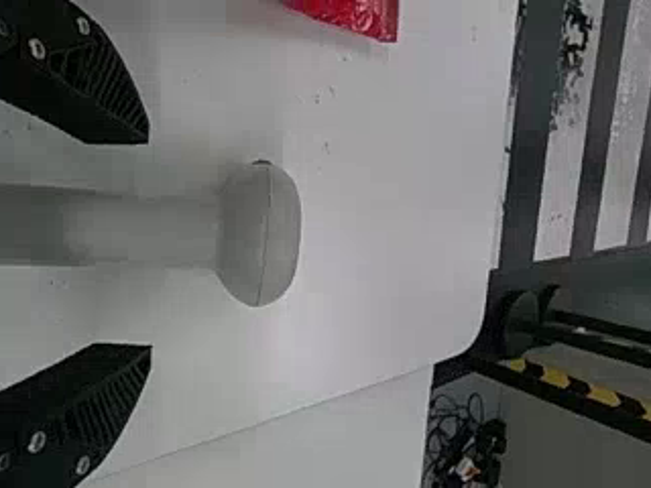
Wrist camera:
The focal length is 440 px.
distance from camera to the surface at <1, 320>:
19 cm.
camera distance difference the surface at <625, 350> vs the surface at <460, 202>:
138 cm.
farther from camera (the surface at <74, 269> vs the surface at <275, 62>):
The surface at <275, 62>.
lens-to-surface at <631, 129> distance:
273 cm.
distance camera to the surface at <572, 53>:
211 cm.
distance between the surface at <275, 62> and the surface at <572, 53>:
234 cm.
